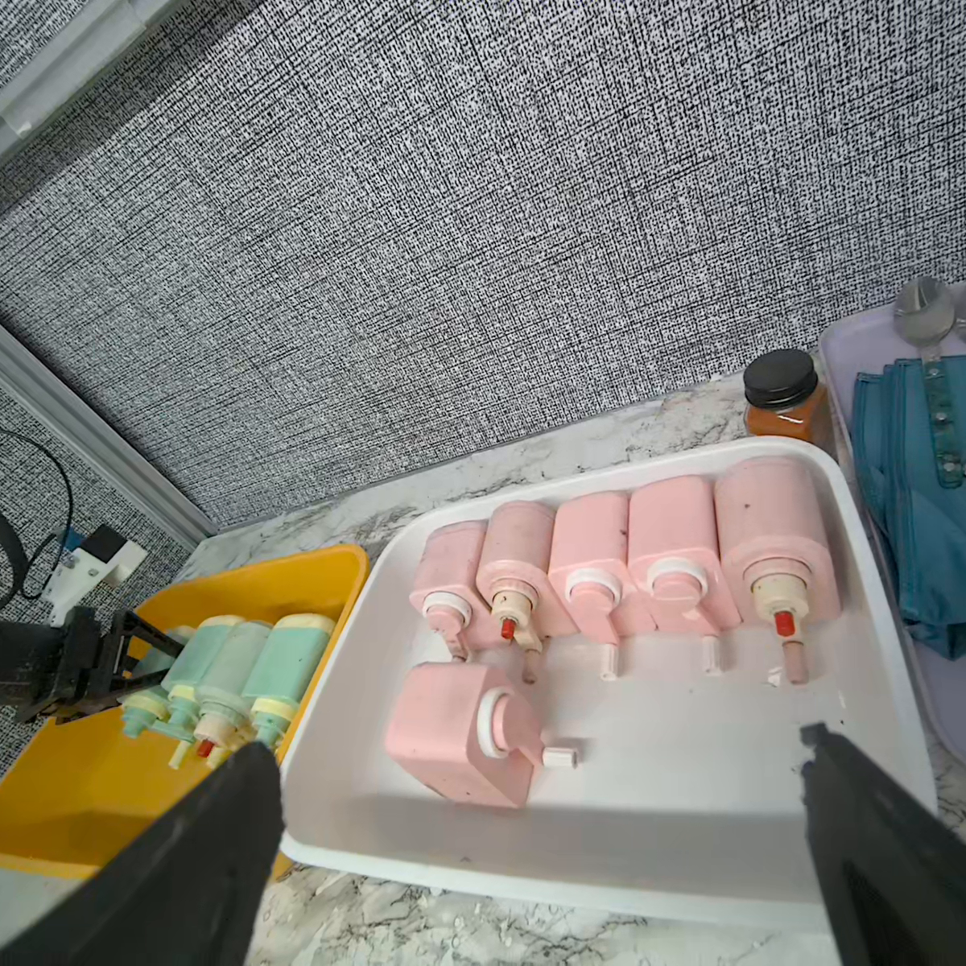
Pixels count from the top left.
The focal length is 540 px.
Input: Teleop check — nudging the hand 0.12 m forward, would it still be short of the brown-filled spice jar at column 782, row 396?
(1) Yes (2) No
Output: 1
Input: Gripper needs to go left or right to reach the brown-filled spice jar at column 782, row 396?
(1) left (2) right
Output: 2
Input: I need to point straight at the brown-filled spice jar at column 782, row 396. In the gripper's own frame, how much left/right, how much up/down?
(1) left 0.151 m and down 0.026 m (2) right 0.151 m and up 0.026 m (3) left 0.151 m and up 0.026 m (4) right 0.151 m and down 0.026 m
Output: 4
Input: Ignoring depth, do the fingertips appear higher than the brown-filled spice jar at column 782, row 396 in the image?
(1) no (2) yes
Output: 1
